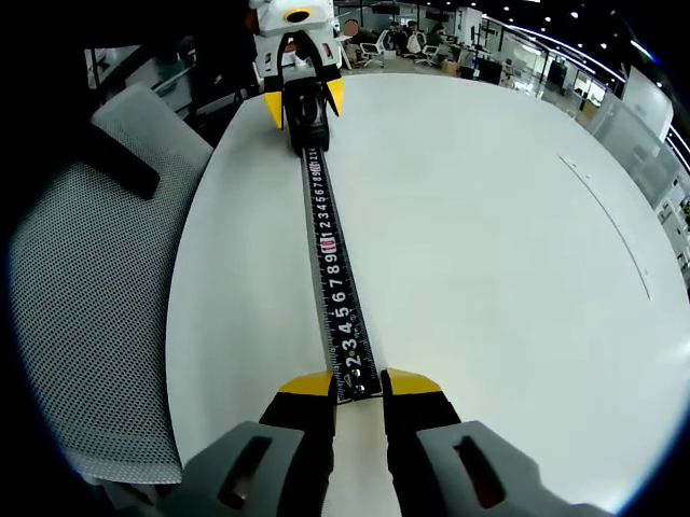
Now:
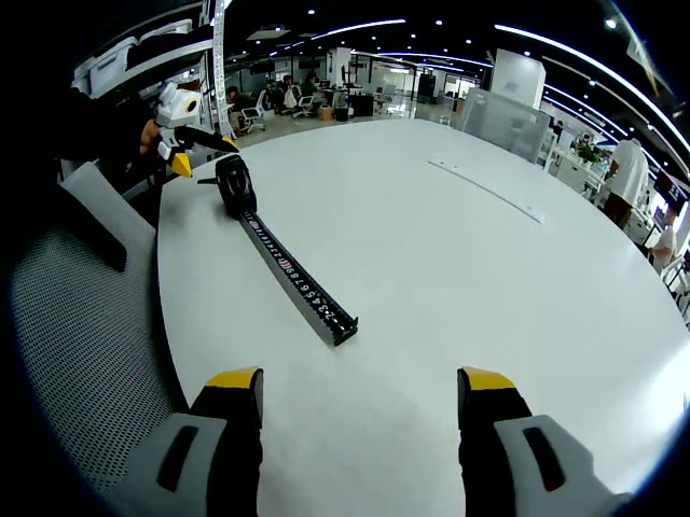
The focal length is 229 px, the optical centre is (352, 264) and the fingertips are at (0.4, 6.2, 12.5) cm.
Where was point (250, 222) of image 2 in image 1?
[311, 164]
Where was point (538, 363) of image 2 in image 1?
out of view
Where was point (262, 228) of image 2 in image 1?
[323, 177]
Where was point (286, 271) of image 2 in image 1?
[321, 251]
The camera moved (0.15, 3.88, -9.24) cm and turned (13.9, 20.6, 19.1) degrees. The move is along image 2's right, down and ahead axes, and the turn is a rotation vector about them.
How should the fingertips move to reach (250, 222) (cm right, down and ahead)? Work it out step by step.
In image 1: (311, 164)
Lens distortion: too large to triangulate
Depth ≈ 29.1 cm
Right of the camera ≈ -14.1 cm
Down from the camera ≈ -5.9 cm
Offset = (right, down, depth) - fingertips = (-14.1, -5.9, 29.1) - (0.4, 6.2, 12.5) = (-14.5, -12.1, 16.6) cm
Between the fingers? no
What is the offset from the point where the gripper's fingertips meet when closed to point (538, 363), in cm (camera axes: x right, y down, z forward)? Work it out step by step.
In image 1: out of view, so can't triangulate
Depth ≈ 16.1 cm
Right of the camera ≈ 19.1 cm
Down from the camera ≈ 10.2 cm
Offset = (right, down, depth) - fingertips = (19.1, 10.2, 16.1) - (0.4, 6.2, 12.5) = (18.7, 4.0, 3.6) cm
Between the fingers? no
